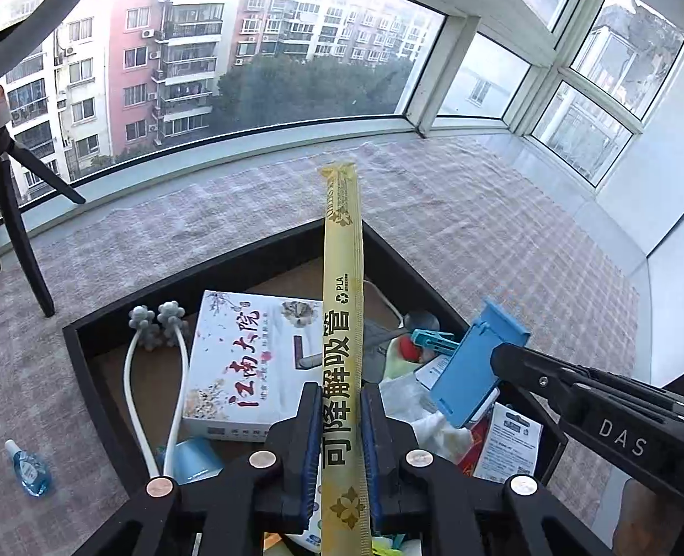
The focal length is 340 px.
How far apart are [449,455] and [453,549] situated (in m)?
0.18

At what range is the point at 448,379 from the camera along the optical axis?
0.616ft

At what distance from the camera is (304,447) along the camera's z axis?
0.08 m

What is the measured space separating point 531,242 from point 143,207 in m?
0.65

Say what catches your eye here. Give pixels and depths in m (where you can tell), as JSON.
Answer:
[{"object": "black tray", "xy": [90, 341], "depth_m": 0.221}, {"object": "long yellow straw packet", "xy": [342, 283], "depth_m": 0.132}, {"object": "small blue bottle", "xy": [30, 468]}, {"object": "black tripod", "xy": [20, 228]}, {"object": "white printed box", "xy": [250, 365], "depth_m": 0.232}]

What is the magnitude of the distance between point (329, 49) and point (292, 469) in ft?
1.95

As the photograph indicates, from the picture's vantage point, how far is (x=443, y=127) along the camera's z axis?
83.7 cm

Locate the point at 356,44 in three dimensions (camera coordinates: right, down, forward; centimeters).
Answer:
(2.4, -41.8, 50.0)

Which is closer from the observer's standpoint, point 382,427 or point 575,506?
point 382,427

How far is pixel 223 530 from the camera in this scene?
49 mm

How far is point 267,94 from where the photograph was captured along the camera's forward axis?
473mm

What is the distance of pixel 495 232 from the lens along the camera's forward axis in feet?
1.82

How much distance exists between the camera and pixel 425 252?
45.4 cm

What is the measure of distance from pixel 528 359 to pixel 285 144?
49.6 cm

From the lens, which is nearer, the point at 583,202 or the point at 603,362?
the point at 603,362

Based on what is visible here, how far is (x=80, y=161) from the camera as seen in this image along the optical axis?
1.065 feet

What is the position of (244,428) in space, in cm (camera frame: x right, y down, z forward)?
(-6.5, 9.9, 20.3)

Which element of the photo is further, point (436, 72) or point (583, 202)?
point (583, 202)
